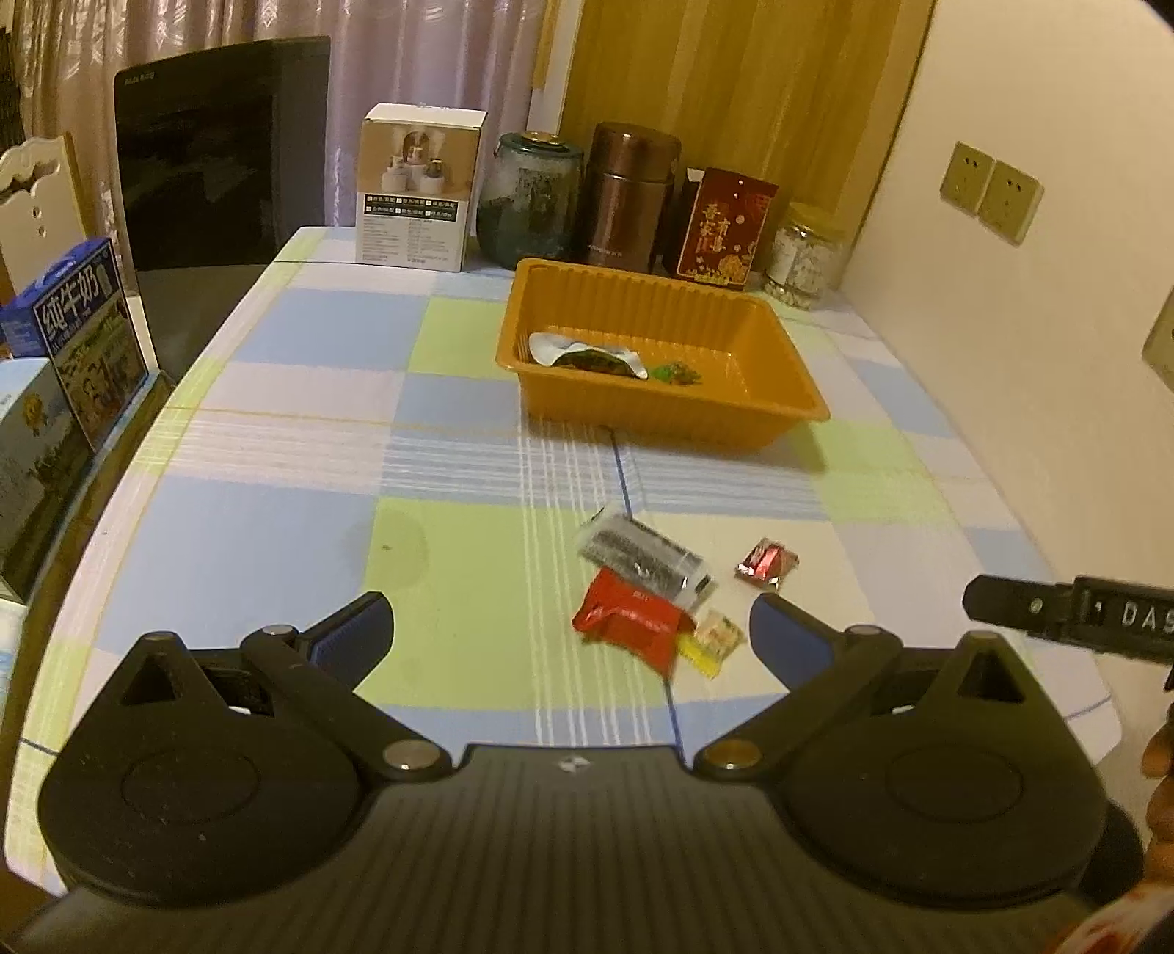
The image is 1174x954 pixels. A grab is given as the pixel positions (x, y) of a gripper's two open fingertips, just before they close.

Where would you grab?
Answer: [[485, 330], [536, 334]]

